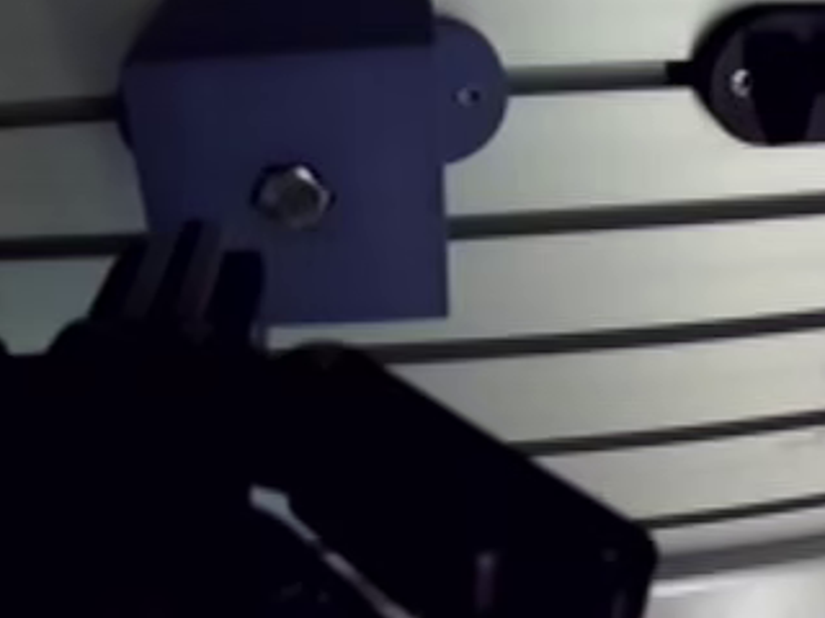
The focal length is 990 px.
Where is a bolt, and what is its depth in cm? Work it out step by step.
Pixel: (290, 196)
Endpoints: (261, 179), (325, 211)
Size in the image = sqrt((325 - 261)^2 + (211 - 179)^2) = 72 px
True size ≈ 1.7 cm
Distance = focal length * true size / size in the image = 990 * 1.7 / 72 = 23.4 cm
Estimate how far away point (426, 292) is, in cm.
25.1
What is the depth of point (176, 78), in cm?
22.7
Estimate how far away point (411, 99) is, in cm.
22.9
